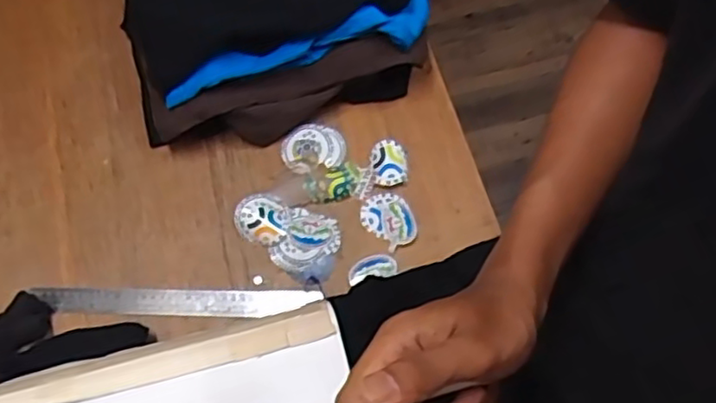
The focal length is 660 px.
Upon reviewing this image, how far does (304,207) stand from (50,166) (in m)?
0.315

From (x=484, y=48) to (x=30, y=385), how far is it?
149.6 centimetres

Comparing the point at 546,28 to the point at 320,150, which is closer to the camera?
the point at 320,150

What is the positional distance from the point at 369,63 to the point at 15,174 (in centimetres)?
44.3

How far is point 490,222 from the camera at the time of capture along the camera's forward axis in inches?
30.04

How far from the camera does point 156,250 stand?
0.750 metres

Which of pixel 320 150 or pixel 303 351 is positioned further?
pixel 320 150

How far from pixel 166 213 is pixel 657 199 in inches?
21.59

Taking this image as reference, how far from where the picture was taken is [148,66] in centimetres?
73.7

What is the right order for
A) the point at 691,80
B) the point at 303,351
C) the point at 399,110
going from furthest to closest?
the point at 399,110, the point at 303,351, the point at 691,80

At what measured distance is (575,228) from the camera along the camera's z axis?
1.342 ft

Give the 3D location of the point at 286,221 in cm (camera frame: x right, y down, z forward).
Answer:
(-8.0, 2.3, 74.8)

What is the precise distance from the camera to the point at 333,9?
75.2 centimetres

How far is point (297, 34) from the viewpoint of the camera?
74.1cm

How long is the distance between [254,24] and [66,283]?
1.169 feet

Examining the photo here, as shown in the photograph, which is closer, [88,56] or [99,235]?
[99,235]

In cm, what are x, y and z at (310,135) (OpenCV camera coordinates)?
(-5.7, -7.9, 79.6)

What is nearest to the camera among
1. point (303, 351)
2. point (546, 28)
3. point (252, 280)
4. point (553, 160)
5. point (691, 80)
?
point (691, 80)

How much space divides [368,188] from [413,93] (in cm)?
14.1

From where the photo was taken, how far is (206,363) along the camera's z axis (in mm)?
543

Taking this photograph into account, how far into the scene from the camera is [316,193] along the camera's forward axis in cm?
76.5

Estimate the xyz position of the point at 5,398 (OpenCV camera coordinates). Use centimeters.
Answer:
(-28.3, 15.8, 53.4)

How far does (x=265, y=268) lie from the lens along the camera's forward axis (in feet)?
2.445
